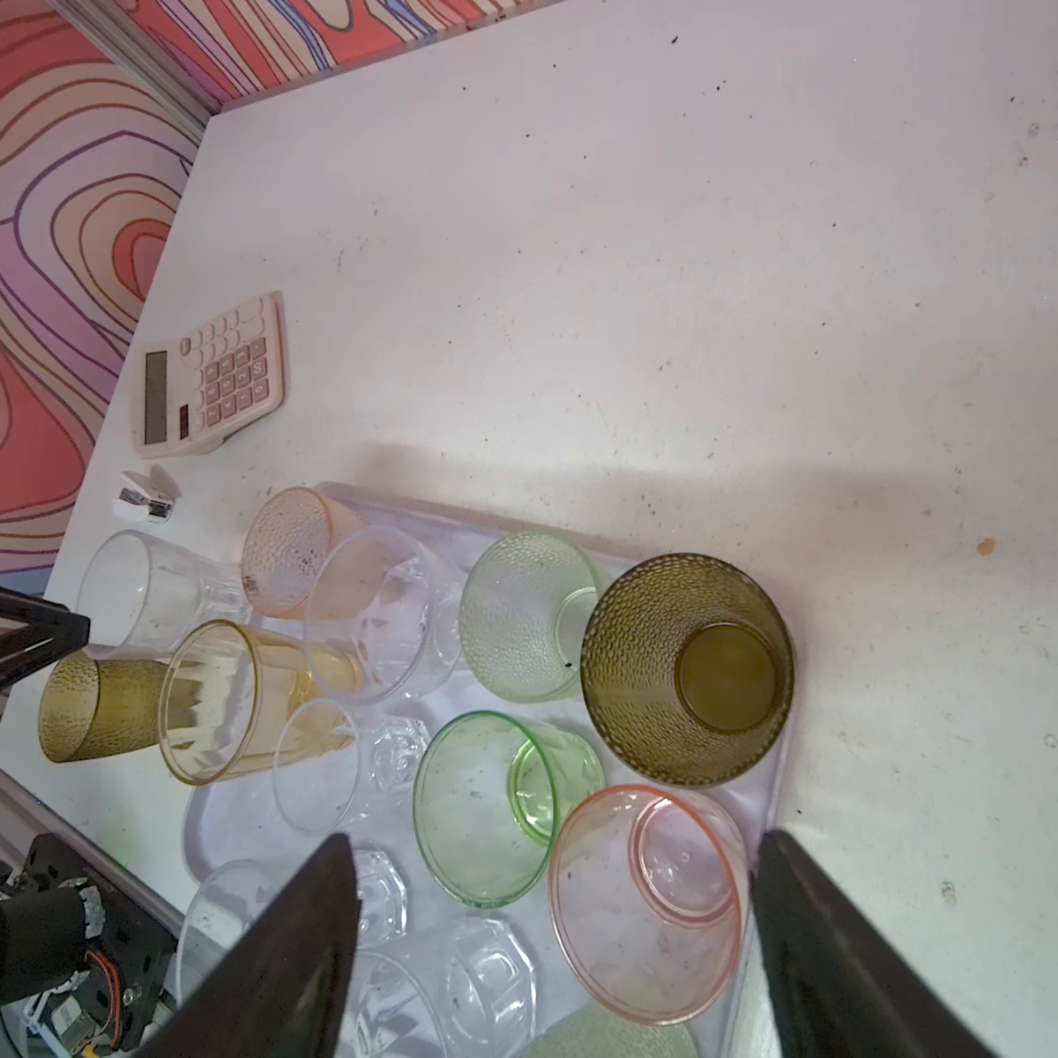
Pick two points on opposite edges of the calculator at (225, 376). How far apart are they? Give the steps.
Real size ~ 15.7 cm
Edge pixels: (132, 418), (285, 350)
Size in pixels = sqrt((285 - 132)**2 + (418 - 350)**2) = 167 px
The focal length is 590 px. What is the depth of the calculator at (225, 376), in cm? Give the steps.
Depth = focal length * real size / size in pixels = 590 * 15.7 / 167 = 55.5 cm
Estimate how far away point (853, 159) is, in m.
0.33
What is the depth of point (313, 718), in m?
0.35
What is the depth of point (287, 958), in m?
0.07
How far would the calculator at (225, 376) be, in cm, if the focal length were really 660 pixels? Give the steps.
Depth = focal length * real size / size in pixels = 660 * 15.7 / 167 = 62.0 cm
